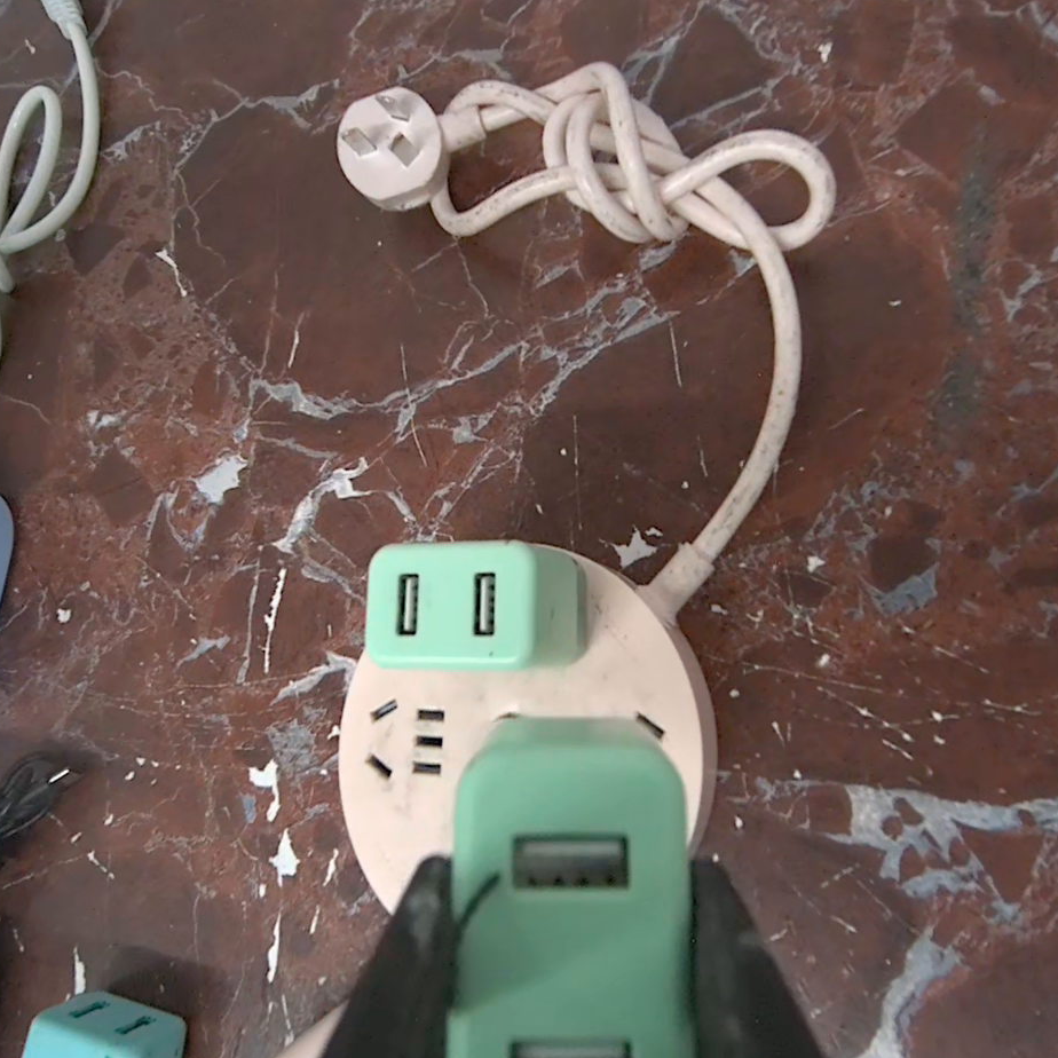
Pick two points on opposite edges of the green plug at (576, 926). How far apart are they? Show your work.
Actual span ≈ 2.4 cm
Edge pixels: (462, 926), (689, 926)
Span in the image = 689 − 462 = 227 px
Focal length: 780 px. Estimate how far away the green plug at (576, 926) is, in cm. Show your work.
Distance = focal length × actual span ÷ span in the image = 780 × 2.4 ÷ 227 = 8.2 cm
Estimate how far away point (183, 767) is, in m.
0.261
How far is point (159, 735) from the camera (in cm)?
26.6
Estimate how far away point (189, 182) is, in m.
0.326
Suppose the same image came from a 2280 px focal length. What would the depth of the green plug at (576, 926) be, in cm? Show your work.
Distance = focal length × actual span ÷ span in the image = 2280 × 2.4 ÷ 227 = 24.1 cm
